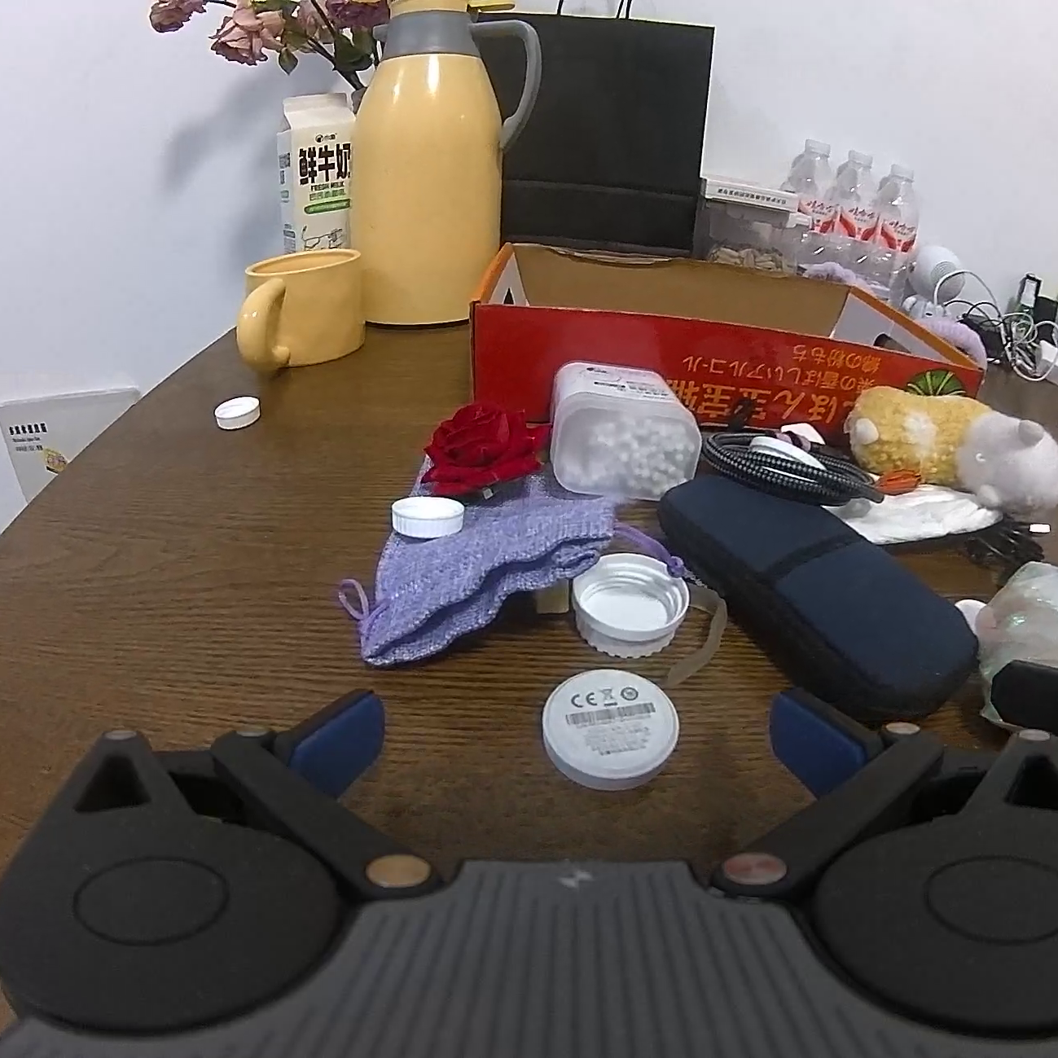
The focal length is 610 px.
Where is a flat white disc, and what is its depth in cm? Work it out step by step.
Position in the image: (609, 727)
Opposite edges: (542, 730), (679, 730)
Apparent span = 679 - 542 = 137 px
Physical span: about 4.1 cm
Distance = focal length * physical span / apparent span = 610 * 4.1 / 137 = 18.3 cm
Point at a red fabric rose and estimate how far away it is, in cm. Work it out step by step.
Position in the image: (485, 446)
Opposite edges: (425, 447), (537, 453)
Apparent span = sqrt((537 - 425)^2 + (453 - 447)^2) = 112 px
Physical span: about 5.2 cm
Distance = focal length * physical span / apparent span = 610 * 5.2 / 112 = 28.3 cm
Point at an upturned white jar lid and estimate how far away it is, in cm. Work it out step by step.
Position in the image: (629, 601)
Opposite edges: (572, 605), (689, 605)
Apparent span = 689 - 572 = 117 px
Physical span: about 4.1 cm
Distance = focal length * physical span / apparent span = 610 * 4.1 / 117 = 21.4 cm
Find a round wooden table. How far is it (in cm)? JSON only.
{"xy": [143, 571], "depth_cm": 22.3}
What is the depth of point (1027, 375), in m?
0.650
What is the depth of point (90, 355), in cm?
73.5
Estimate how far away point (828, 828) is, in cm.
6.7
